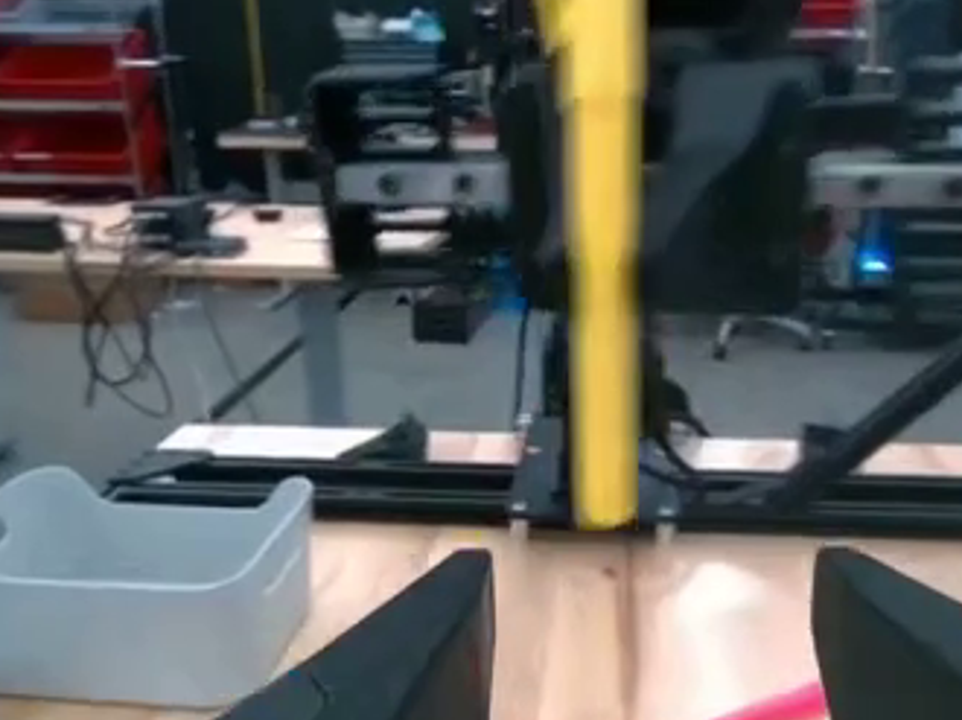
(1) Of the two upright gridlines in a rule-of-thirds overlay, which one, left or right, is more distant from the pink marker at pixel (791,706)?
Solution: Left
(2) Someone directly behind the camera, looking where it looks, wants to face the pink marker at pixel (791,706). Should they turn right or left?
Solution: Right
